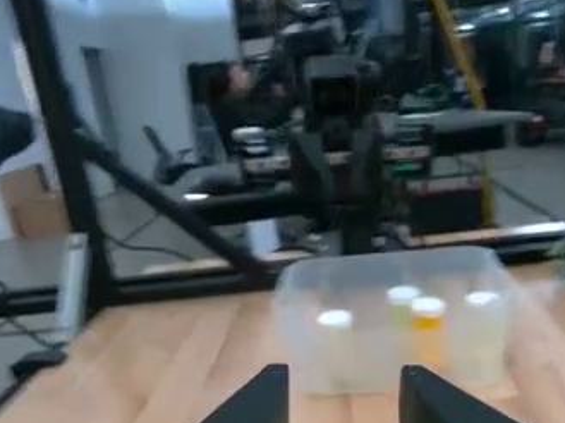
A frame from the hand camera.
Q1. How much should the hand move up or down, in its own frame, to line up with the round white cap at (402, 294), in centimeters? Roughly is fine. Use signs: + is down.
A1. 12

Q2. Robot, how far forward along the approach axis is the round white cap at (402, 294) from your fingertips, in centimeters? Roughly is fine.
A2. 37

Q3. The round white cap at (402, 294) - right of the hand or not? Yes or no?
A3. yes

